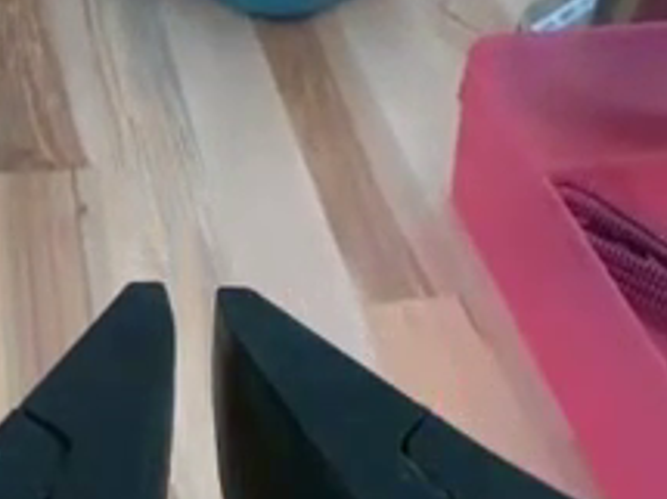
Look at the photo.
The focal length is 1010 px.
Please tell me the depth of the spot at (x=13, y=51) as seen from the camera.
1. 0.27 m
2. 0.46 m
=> 2
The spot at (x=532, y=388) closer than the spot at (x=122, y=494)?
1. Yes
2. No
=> 2
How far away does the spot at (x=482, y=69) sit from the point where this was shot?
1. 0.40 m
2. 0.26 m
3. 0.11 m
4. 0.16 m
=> 1
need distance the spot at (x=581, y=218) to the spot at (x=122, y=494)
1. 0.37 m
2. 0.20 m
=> 1
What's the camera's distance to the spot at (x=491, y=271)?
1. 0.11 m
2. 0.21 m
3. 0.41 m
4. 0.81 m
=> 3
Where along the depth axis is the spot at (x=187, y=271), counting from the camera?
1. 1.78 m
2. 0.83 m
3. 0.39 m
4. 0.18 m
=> 3
